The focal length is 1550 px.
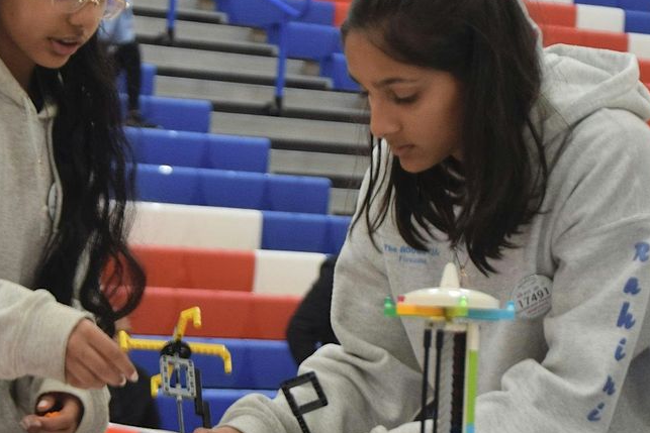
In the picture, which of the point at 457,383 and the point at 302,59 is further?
the point at 302,59

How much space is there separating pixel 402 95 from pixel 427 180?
0.16m

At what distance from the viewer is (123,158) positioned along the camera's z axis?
213cm

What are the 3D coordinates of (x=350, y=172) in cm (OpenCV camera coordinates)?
(13, -23, 786)

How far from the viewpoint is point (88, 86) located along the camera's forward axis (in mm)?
2093

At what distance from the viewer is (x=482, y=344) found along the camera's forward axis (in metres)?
1.76

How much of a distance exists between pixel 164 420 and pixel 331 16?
14.1 feet

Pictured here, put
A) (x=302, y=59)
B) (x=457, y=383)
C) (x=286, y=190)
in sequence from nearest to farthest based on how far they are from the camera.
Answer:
(x=457, y=383) → (x=286, y=190) → (x=302, y=59)

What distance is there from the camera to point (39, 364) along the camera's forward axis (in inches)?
61.2

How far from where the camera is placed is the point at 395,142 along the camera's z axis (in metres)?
1.69

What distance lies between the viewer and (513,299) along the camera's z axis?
168cm

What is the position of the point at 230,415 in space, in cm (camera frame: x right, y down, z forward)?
(-11, 23, 177)

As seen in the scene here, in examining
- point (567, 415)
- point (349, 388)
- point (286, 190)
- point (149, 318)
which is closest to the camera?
point (567, 415)

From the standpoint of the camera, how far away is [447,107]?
166 centimetres

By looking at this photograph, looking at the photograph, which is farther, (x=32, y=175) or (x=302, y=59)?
(x=302, y=59)

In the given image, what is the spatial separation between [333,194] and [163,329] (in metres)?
2.00

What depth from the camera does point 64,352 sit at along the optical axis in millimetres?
1544

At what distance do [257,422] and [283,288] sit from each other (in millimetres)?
4393

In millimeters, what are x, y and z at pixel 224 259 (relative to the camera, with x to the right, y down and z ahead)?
(-394, 171, 6071)

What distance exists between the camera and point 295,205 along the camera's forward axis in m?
6.90

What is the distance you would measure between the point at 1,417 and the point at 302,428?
454mm

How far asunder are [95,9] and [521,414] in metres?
0.73
